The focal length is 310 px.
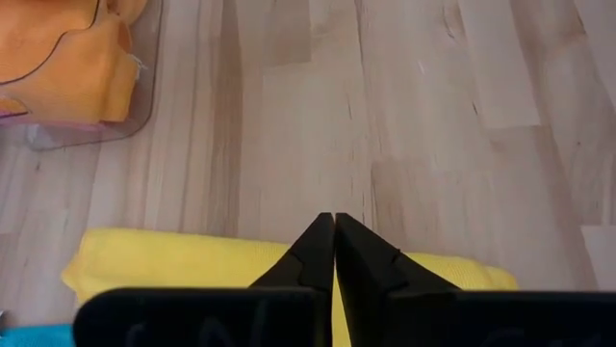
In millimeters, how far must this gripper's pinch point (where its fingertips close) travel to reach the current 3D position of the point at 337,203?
135

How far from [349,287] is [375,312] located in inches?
0.77

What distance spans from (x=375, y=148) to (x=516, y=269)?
131mm

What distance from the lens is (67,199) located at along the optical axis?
0.922 ft

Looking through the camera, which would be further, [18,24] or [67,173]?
[67,173]

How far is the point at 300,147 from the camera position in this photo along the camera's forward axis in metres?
0.264

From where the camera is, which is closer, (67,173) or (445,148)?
(445,148)

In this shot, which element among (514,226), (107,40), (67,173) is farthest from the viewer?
(67,173)

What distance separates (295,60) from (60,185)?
0.249 m

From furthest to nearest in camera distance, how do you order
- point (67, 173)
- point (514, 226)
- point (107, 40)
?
point (67, 173)
point (107, 40)
point (514, 226)

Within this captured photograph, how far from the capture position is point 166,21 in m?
0.331

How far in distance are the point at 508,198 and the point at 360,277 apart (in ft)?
0.672

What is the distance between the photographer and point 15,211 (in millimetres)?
285

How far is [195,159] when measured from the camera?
0.901ft

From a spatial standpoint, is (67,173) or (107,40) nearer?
(107,40)

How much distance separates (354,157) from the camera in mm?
254

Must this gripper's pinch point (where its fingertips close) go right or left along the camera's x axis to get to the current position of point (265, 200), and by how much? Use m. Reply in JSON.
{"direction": "left", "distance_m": 0.047}

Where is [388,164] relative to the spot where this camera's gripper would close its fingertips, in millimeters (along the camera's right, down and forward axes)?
(52, -29, 139)

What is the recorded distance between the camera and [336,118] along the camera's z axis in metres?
0.267

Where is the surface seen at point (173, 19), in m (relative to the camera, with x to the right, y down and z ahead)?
(-0.146, -0.167, 0.330)

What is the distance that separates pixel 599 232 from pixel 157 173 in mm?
344

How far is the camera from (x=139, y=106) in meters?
0.302

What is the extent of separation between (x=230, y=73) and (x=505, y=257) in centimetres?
27.6

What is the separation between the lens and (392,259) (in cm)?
7.0

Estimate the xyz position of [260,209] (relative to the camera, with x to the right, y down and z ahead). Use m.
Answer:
(-0.040, 0.027, 0.252)

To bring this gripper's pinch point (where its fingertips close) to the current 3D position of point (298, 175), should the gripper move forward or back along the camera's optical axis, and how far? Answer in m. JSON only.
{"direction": "forward", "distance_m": 0.146}

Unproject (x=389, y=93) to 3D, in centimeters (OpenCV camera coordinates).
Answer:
(6.8, -7.1, 26.7)
